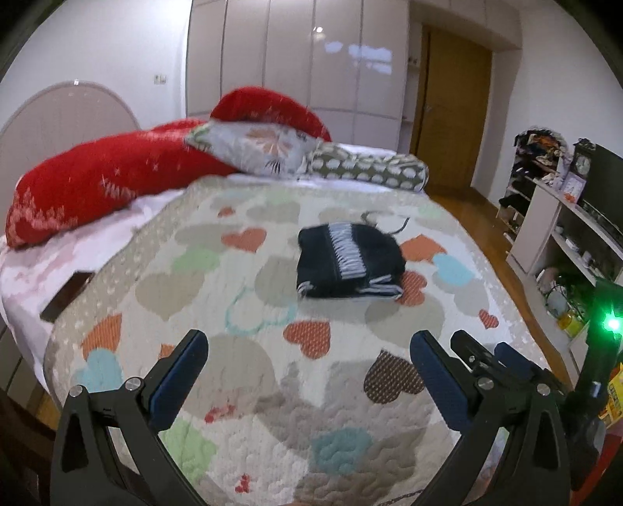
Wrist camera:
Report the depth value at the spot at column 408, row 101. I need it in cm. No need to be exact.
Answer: 215cm
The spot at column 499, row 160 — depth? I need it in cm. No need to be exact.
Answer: 198cm
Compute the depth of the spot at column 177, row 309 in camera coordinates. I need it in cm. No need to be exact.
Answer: 31cm
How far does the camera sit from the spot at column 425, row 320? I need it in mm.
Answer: 316mm
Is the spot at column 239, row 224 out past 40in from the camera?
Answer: Nope
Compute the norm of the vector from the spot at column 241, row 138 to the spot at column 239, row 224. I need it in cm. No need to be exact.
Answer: 39cm
